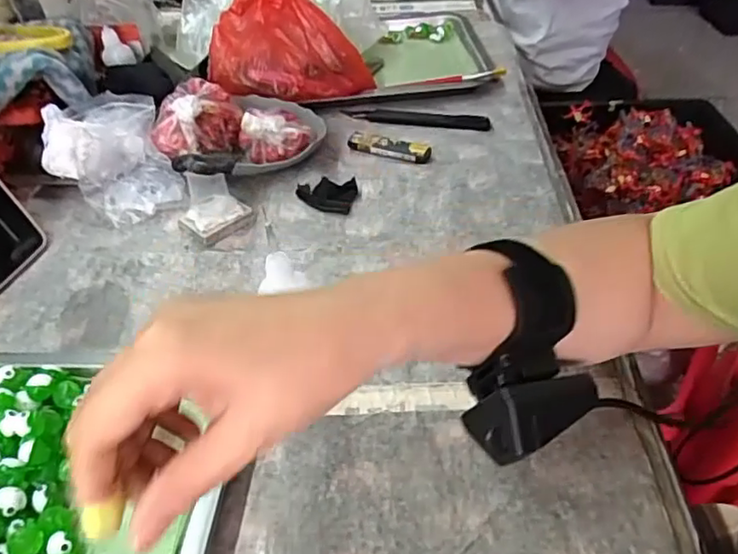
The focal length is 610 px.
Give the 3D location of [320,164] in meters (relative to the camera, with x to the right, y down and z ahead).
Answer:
(-0.045, -0.105, 0.565)

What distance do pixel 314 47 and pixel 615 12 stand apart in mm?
712

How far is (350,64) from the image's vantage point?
2.008ft

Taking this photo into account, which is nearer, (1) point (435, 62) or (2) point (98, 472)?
(2) point (98, 472)

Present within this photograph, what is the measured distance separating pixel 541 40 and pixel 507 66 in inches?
17.61

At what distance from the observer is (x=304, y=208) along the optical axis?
51.5cm

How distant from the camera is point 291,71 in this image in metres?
0.600

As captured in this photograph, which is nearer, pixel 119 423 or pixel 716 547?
pixel 119 423

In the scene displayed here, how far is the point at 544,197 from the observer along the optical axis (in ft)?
1.657

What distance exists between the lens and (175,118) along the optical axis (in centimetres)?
53.6

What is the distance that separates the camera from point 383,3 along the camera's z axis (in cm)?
86.1

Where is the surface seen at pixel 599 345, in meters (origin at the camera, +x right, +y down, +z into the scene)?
(0.126, 0.037, 0.332)

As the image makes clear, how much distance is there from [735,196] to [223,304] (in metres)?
0.234

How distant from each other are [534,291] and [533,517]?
0.390 ft

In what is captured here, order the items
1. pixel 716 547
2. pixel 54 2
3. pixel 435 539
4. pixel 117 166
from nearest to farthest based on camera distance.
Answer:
1. pixel 435 539
2. pixel 716 547
3. pixel 117 166
4. pixel 54 2

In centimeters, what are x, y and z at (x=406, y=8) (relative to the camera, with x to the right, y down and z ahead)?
(5.3, -37.7, 85.4)

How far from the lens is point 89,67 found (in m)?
0.607

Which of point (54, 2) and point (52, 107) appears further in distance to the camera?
point (54, 2)

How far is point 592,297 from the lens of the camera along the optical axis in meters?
0.329

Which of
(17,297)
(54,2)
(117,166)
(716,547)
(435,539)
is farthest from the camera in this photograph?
(54,2)

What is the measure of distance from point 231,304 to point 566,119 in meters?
0.905

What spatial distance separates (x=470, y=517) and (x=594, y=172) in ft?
2.386

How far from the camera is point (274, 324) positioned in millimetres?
222
